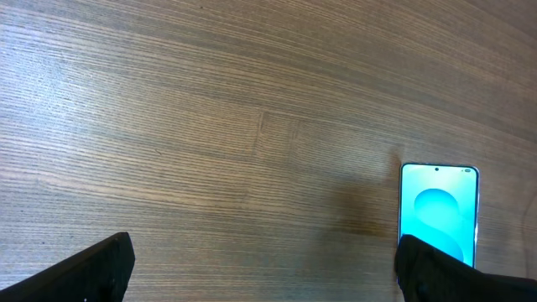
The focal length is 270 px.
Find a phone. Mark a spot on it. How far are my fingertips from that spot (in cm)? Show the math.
Where the fingertips would meet: pixel (266, 248), depth ~ 9.5 cm
Phone: pixel (439, 187), depth ~ 30.1 cm
Forward = object depth - fingertip depth = 30.1 - 9.5 = 20.6 cm
Right of the fingertips ~ 19.1 cm
Down from the fingertips ~ 0.6 cm
Total distance = sqrt(forward**2 + right**2 + down**2) = sqrt(20.6**2 + 19.1**2 + 0.6**2) = 28.1 cm
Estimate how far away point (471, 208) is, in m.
0.294
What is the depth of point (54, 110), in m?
0.209
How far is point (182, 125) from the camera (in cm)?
23.7
